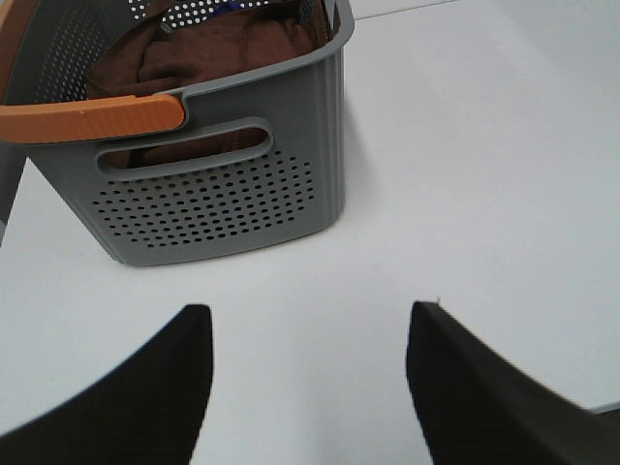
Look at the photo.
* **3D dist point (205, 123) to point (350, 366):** 207 millimetres
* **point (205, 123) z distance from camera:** 311 millimetres
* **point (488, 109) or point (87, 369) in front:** point (87, 369)
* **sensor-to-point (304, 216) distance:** 418 millimetres
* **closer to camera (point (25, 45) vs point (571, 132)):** point (25, 45)
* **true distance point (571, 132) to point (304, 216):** 300 millimetres
